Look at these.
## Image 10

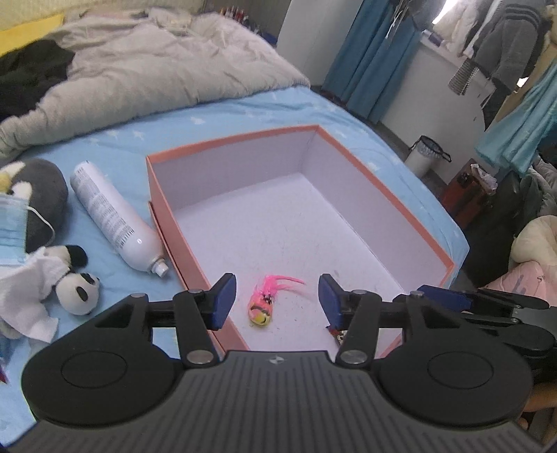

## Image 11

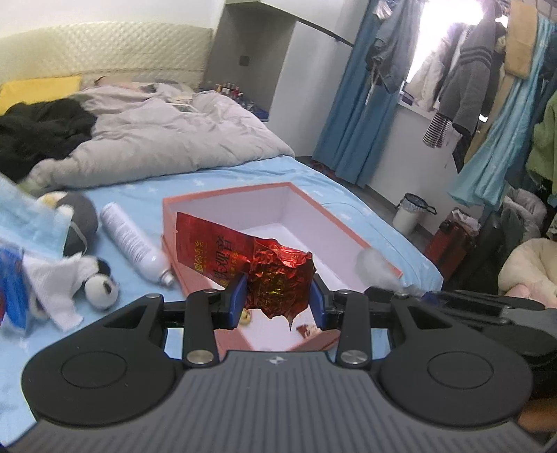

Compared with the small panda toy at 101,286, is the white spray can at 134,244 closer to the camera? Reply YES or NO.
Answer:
NO
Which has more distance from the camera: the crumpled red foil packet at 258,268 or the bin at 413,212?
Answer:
bin
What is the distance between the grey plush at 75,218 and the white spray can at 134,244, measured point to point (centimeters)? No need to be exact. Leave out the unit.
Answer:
12
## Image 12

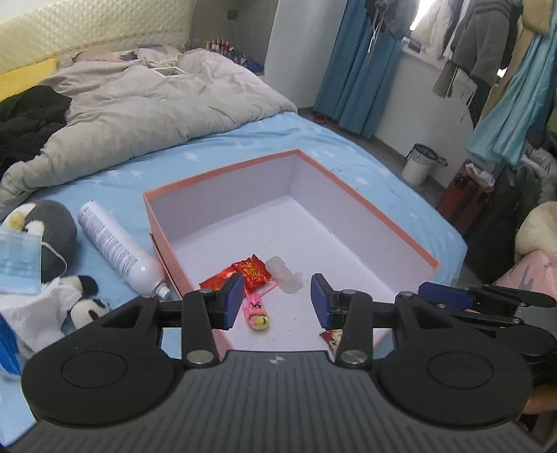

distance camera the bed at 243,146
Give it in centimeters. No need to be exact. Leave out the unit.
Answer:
67
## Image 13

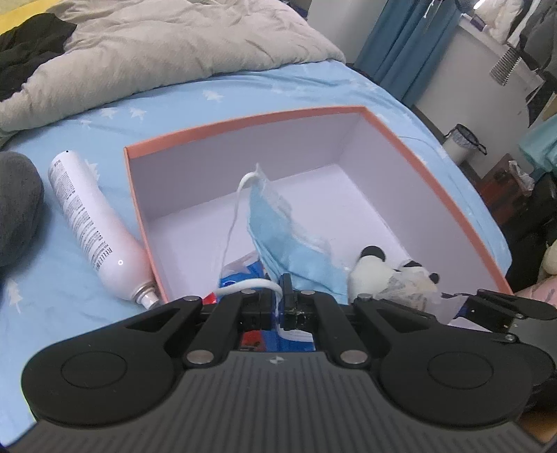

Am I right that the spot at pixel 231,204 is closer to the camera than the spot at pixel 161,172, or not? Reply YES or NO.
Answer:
NO
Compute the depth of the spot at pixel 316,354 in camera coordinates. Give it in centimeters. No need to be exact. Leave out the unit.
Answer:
6
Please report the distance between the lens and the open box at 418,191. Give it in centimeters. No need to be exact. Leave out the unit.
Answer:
29
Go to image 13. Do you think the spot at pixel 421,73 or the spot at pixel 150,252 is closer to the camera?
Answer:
spot at pixel 150,252
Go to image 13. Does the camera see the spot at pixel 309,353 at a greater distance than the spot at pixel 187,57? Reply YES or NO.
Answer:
NO
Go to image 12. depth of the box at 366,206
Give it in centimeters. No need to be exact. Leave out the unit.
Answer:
41
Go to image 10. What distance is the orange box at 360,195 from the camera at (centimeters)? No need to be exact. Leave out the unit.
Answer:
42
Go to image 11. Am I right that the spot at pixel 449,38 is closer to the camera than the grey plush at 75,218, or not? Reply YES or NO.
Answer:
NO
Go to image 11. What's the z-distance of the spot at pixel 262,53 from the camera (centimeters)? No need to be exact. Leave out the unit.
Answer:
180
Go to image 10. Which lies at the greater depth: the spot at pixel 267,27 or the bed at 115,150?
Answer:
spot at pixel 267,27
